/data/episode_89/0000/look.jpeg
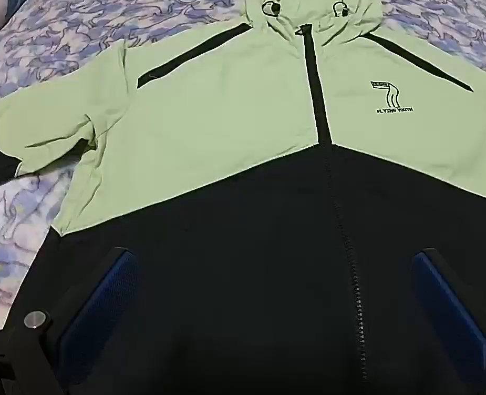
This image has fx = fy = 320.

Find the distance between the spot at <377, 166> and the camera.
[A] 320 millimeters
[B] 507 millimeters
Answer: [A] 320 millimeters
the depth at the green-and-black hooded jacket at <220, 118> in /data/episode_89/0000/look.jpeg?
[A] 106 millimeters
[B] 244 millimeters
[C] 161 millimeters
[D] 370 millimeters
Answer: [D] 370 millimeters
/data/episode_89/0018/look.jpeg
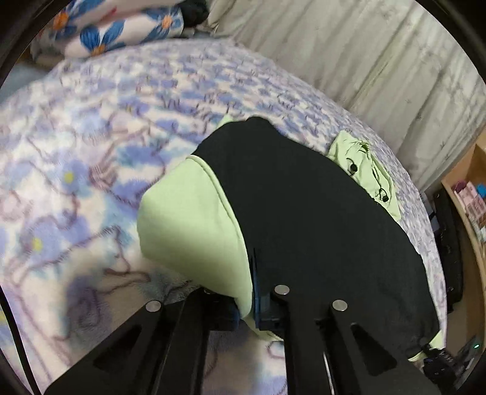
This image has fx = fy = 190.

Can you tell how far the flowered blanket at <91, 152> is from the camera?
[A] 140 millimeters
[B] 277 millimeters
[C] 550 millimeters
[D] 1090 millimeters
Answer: [A] 140 millimeters
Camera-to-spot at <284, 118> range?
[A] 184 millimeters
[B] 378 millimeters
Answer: [B] 378 millimeters
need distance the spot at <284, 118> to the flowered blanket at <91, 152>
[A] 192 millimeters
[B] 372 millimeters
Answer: [B] 372 millimeters
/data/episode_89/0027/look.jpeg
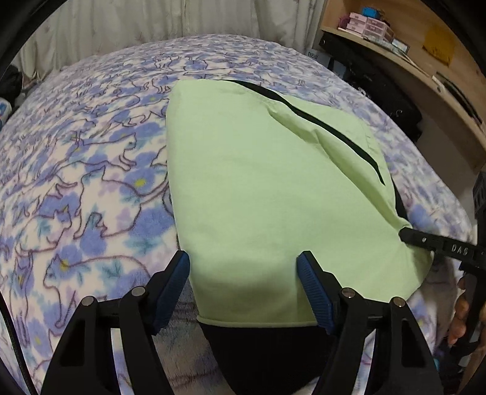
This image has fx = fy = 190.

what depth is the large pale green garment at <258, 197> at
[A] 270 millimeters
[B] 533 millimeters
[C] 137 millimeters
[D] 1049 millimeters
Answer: [C] 137 millimeters
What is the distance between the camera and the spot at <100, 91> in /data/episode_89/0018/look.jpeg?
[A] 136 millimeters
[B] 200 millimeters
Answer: [B] 200 millimeters
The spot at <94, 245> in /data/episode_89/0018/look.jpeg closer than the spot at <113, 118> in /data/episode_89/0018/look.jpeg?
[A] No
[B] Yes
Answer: [B] Yes
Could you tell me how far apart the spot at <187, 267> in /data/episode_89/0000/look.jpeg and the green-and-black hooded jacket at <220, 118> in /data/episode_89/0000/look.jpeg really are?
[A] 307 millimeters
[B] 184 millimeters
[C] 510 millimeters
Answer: [B] 184 millimeters
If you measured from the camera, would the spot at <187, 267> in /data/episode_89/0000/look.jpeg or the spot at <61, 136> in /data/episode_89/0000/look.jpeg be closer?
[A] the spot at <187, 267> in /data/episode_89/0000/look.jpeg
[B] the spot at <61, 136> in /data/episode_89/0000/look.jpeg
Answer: [A] the spot at <187, 267> in /data/episode_89/0000/look.jpeg
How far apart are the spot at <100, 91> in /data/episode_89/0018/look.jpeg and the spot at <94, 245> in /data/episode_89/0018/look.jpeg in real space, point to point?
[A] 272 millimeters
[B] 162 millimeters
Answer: [A] 272 millimeters
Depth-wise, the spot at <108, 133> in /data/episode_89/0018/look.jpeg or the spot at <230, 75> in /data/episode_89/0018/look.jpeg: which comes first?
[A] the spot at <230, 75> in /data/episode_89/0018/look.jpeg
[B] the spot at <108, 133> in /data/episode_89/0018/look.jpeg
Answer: [B] the spot at <108, 133> in /data/episode_89/0018/look.jpeg
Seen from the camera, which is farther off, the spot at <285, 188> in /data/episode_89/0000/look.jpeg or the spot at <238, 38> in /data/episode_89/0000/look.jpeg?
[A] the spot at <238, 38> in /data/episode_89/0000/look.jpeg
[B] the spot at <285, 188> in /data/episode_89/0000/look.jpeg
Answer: [A] the spot at <238, 38> in /data/episode_89/0000/look.jpeg
